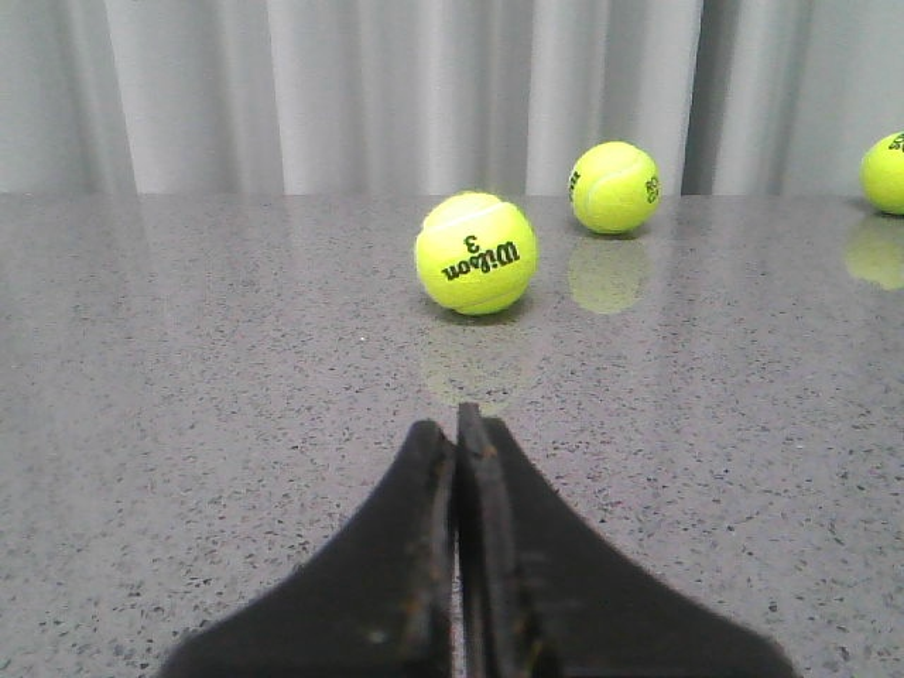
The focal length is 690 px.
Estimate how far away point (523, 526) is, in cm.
7.8
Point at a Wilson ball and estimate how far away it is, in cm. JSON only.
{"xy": [475, 246], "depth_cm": 35.7}
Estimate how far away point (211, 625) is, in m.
0.20
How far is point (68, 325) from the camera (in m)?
0.38
